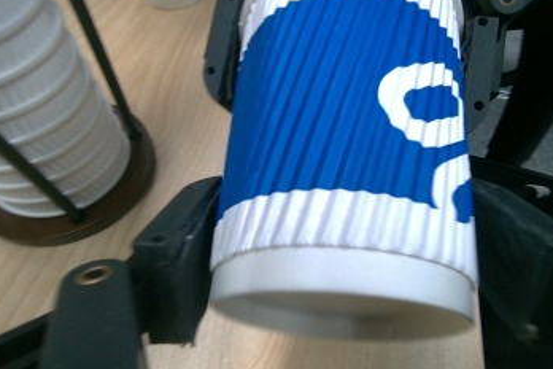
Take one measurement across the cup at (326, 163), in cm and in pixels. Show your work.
True size ≈ 5.1 cm
Endpoints: (226, 163), (467, 163)
Apparent size = 467 - 226 = 241 px
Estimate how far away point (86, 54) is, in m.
0.290
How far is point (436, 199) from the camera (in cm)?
6.4
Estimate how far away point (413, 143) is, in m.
0.066
